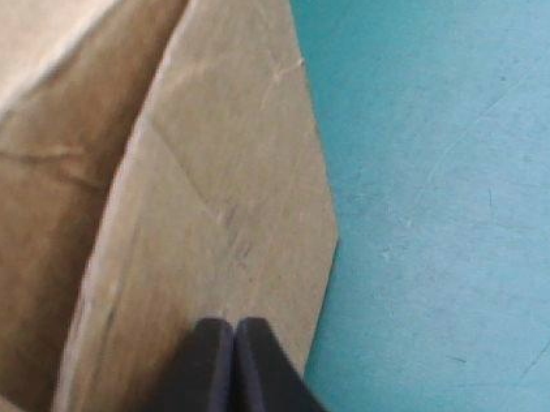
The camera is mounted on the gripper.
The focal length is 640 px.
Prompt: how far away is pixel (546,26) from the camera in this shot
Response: 0.288 metres

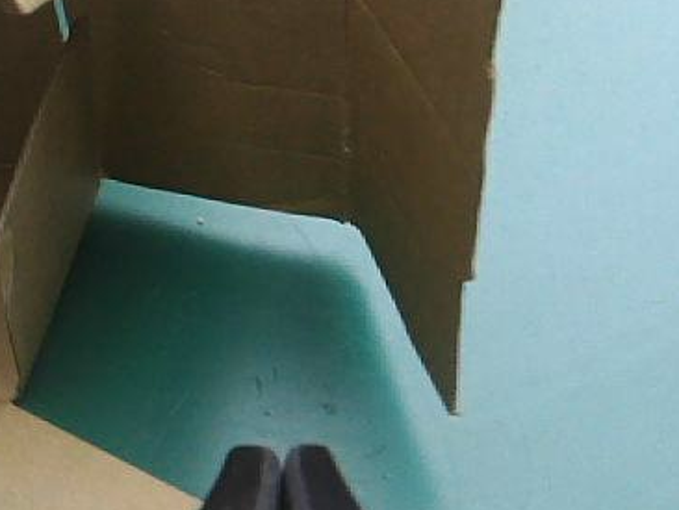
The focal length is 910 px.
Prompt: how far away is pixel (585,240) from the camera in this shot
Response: 0.354 metres

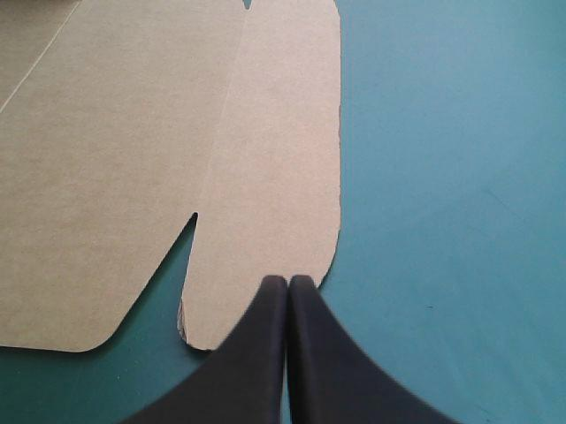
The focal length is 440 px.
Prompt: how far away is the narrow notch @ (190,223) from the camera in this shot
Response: 0.296 metres

